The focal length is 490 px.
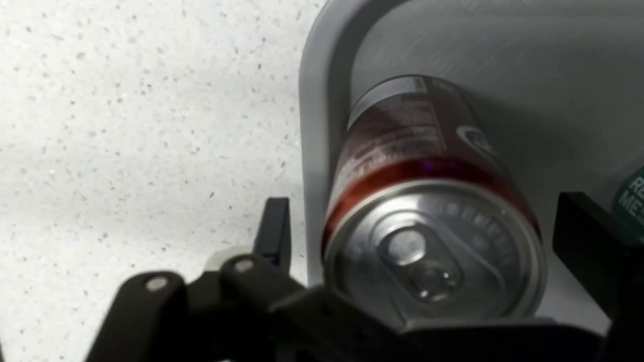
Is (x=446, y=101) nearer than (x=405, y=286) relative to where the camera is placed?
No

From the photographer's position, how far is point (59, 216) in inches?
10.18

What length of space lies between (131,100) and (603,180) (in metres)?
0.215

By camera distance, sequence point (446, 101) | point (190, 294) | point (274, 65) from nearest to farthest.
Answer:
point (190, 294) < point (446, 101) < point (274, 65)

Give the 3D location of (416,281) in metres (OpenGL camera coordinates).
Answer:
(0.025, -0.026, -0.131)

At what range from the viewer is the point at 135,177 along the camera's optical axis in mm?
244

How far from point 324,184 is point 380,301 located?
0.086m

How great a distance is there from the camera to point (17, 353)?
0.997 ft

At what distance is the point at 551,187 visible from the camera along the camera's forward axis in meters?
0.220

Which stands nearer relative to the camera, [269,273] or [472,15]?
[269,273]

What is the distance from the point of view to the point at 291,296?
3.87 inches

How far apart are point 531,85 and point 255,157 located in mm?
125

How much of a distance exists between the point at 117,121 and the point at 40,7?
58mm

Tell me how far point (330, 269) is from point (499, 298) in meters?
0.045

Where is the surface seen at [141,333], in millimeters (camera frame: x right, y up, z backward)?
(-33, -28, -92)

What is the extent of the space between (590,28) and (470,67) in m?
0.047

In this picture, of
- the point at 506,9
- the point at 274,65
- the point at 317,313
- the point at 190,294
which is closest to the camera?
the point at 317,313

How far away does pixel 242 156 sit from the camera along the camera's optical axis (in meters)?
0.233

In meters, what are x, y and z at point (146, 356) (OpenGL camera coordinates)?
(-0.030, -0.030, -0.087)

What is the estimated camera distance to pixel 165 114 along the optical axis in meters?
0.228

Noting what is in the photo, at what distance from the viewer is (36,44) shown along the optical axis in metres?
0.220

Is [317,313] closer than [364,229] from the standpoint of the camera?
Yes

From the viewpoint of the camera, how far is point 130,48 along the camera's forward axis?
216mm
